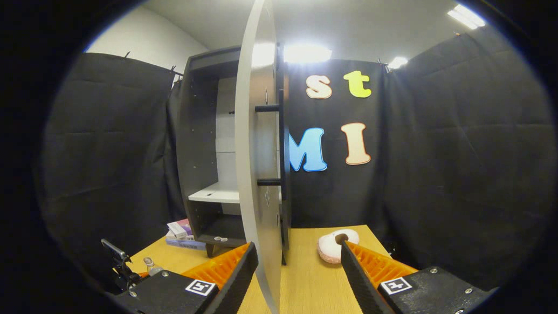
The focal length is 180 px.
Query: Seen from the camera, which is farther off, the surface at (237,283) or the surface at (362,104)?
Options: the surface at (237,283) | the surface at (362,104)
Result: the surface at (362,104)
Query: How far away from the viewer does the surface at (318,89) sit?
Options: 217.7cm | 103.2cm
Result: 103.2cm
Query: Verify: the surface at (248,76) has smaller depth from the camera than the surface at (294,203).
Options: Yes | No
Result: Yes
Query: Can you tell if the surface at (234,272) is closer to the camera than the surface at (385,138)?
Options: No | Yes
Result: Yes
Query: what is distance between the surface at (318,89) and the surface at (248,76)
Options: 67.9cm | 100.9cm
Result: 100.9cm
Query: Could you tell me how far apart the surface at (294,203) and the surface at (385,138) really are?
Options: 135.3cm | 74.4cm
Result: 74.4cm
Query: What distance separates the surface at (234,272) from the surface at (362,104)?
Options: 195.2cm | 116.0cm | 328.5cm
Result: 116.0cm
